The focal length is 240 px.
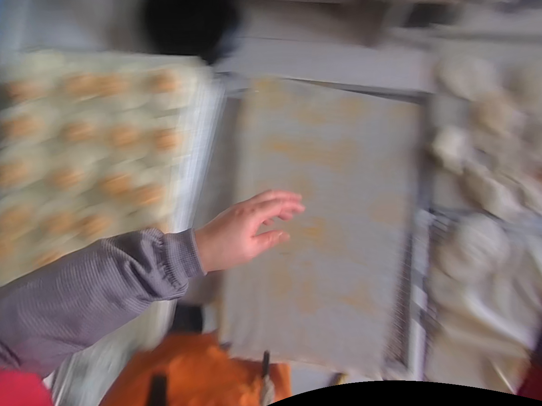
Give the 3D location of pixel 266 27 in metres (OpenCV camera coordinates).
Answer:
(-0.027, -1.139, 1.557)

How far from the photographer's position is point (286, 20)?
4.890 feet

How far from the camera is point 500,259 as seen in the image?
0.46 metres

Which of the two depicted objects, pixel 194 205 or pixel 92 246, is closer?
pixel 92 246

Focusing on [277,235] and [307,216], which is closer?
[277,235]

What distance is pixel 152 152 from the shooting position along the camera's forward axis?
1.615 feet

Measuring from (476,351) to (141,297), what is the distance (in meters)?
0.61

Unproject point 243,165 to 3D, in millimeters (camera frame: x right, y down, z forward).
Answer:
(-62, -84, 538)

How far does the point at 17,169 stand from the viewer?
0.50 metres

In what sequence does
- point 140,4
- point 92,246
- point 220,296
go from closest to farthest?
point 92,246 < point 220,296 < point 140,4

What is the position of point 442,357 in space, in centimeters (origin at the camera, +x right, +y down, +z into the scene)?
(34.3, 31.0, 48.1)

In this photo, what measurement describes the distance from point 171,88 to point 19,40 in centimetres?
50.4

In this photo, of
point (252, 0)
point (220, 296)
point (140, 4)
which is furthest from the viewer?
point (252, 0)

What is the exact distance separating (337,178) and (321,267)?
0.20m

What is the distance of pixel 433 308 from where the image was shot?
491 millimetres

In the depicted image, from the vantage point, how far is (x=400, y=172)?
0.53 metres

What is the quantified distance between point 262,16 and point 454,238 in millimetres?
1672

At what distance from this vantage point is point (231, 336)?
0.51 meters

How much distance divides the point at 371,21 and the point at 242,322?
4.855ft

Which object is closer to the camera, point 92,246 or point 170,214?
point 92,246

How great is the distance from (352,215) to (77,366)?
172.2 cm

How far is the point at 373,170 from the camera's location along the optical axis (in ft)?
1.78

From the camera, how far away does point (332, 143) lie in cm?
53.5
